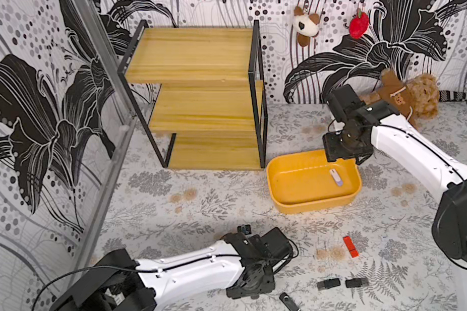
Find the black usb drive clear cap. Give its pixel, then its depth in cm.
(321, 286), 86.1 cm
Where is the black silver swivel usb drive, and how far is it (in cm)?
(292, 307), 82.8 cm
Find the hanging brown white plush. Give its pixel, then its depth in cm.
(306, 26), 96.3 cm
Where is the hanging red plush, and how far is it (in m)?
(359, 24), 0.963 m
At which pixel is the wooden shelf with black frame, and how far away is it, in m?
(211, 80), 0.807 m
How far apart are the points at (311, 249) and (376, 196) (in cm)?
24.0
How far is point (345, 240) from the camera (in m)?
0.934
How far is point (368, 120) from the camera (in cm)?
67.1
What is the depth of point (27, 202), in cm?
79.8
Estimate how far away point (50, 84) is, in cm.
85.5
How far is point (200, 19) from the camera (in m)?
1.033
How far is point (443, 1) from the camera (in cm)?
100.3
